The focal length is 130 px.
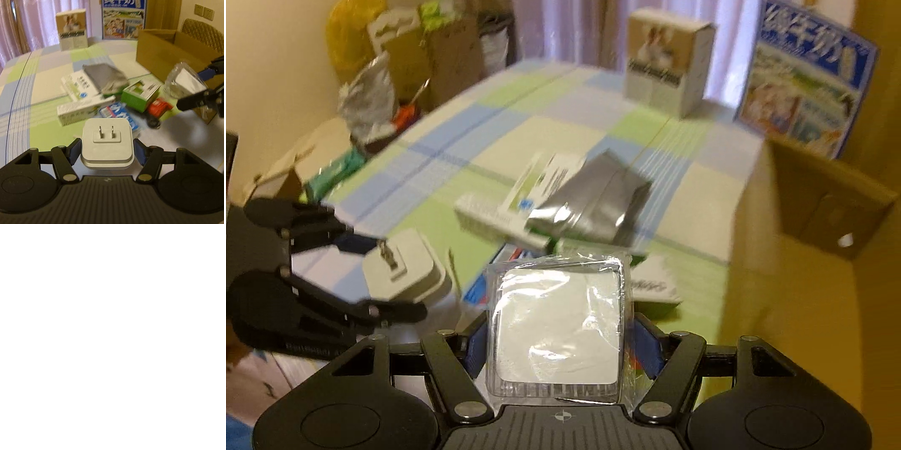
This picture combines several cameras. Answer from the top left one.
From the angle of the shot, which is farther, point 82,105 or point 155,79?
point 155,79

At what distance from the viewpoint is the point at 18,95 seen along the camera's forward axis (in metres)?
0.33

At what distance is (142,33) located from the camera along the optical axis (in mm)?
352

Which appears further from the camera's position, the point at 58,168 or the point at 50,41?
the point at 50,41

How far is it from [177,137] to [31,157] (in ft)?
0.88

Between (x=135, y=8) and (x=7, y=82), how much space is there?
67.7 centimetres

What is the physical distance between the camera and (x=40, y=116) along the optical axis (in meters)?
0.28

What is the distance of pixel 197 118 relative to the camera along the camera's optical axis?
0.941 feet

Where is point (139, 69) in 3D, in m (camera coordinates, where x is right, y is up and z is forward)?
(0.095, 0.146, 0.423)

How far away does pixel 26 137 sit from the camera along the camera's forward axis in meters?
0.24

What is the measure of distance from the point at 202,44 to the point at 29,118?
0.62 metres

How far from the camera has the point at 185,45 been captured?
420 millimetres

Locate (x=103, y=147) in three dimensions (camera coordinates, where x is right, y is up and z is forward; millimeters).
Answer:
(-9, -38, 135)

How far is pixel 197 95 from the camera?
12.7cm

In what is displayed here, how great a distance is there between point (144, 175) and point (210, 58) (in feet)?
1.65

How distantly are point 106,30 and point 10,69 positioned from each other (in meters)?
0.52

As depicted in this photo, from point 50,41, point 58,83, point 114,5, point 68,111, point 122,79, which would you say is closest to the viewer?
point 68,111

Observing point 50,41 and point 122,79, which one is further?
point 50,41

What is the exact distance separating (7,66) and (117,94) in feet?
1.95

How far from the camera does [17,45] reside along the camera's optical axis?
0.98m

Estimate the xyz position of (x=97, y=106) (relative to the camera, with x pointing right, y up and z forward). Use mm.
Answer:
(-31, 11, 271)

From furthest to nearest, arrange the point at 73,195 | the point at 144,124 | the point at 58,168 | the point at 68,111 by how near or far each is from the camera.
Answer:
the point at 144,124, the point at 68,111, the point at 58,168, the point at 73,195

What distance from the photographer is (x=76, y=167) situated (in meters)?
0.21
